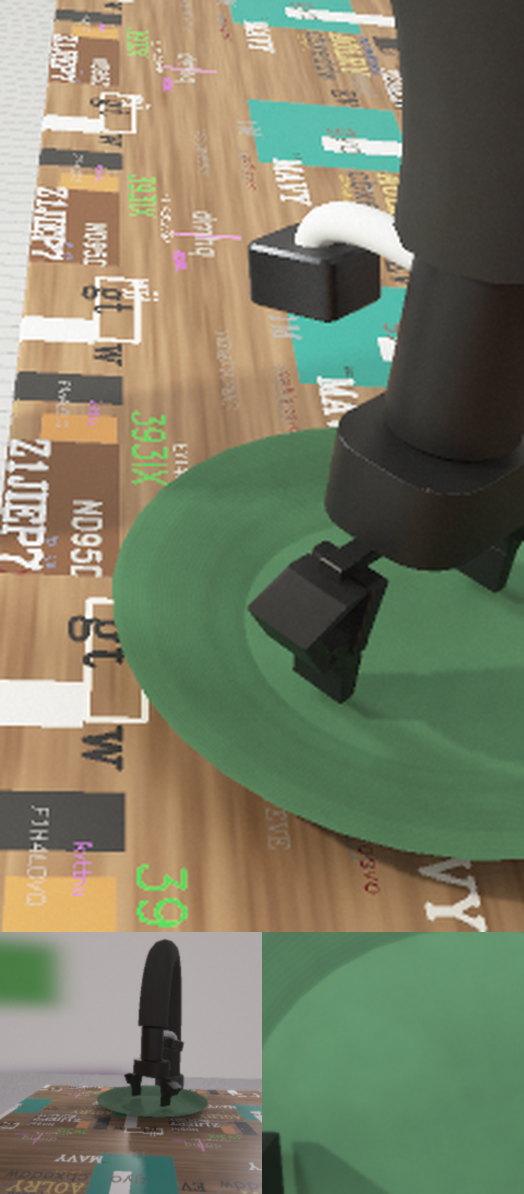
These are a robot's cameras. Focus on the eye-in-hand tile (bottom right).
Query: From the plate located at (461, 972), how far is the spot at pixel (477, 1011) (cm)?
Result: about 1.1 cm
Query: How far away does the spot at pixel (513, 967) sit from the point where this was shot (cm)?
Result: about 10.8 cm
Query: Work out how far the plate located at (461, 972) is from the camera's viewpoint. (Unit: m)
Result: about 0.110 m
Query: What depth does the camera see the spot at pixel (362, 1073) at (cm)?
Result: about 12.3 cm
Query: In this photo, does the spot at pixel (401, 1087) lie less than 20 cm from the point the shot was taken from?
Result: yes
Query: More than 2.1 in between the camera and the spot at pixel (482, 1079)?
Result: yes
